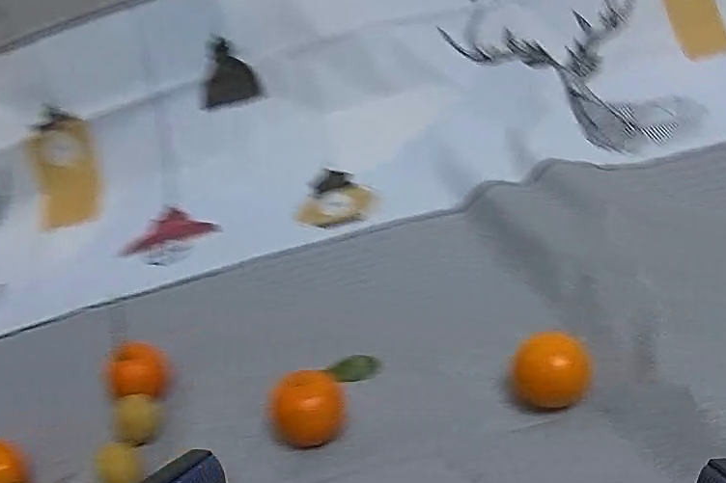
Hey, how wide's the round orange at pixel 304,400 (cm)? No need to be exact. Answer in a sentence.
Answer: The real width of the round orange at pixel 304,400 is roughly 4cm.
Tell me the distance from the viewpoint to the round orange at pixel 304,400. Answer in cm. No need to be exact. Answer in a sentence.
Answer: The distance from the camera to the round orange at pixel 304,400 is 35cm.
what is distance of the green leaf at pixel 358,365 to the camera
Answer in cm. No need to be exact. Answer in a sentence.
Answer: In this image, the depth of the green leaf at pixel 358,365 is roughly 40cm.
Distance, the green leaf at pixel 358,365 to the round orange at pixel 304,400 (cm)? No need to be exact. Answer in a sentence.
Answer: As the crow flies, the green leaf at pixel 358,365 to the round orange at pixel 304,400 is 5cm.
